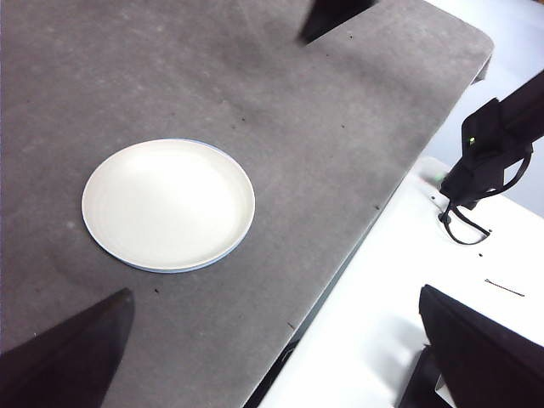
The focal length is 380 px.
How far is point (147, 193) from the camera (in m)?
0.507
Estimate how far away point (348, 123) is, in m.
0.651
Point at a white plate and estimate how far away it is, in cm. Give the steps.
Position in the image: (168, 205)
Edge pixels: (81, 206), (254, 206)
Span in the image = 254 − 81 = 173 px
Actual span ≈ 21.3 cm
Depth = focal length × actual span / span in the image = 380 × 21.3 / 173 = 46.8 cm
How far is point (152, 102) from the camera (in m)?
0.598
